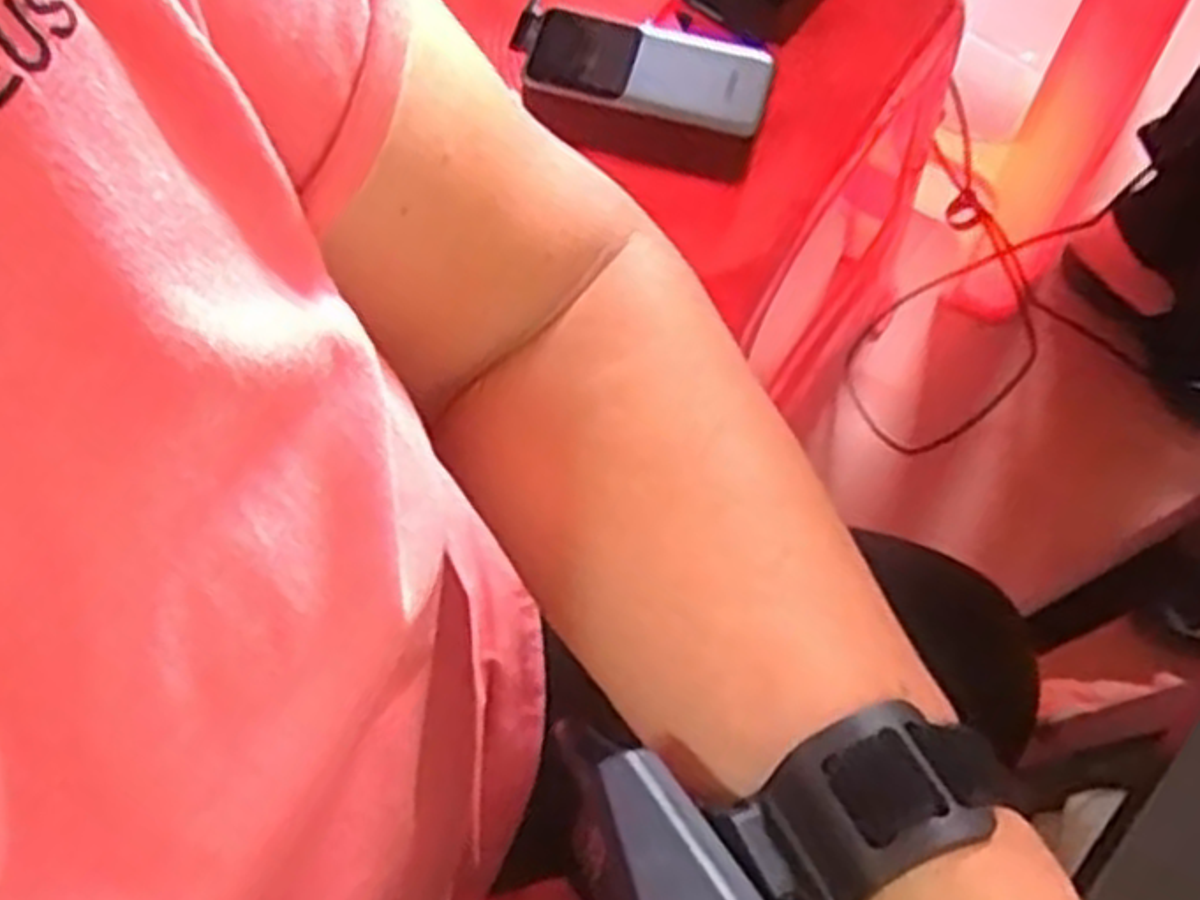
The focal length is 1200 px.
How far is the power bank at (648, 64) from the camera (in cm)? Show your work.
Opposite edges: (532, 44), (768, 98)
Physical size: about 13.1 cm
Size in the image = sqrt((768 - 532)^2 + (98 - 44)^2) = 242 px
Distance from the camera = focal length * physical size / size in the image = 1200 * 13.1 / 242 = 65.0 cm
